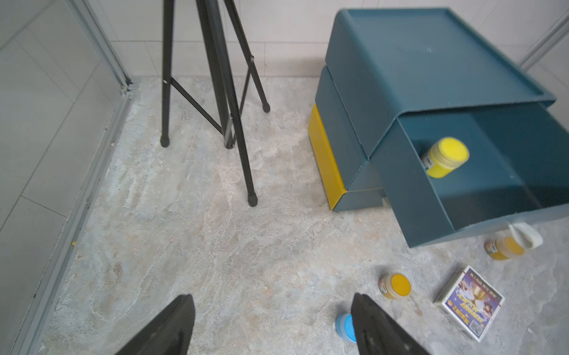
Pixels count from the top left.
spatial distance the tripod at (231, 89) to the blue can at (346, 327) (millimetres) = 330
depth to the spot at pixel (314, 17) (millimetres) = 488
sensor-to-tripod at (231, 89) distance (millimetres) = 258
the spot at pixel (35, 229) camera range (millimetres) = 306
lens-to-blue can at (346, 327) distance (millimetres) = 271
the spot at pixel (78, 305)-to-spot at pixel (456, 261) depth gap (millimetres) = 86
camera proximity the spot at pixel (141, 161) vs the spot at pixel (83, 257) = spot at pixel (83, 257)
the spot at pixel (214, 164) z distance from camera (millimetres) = 409
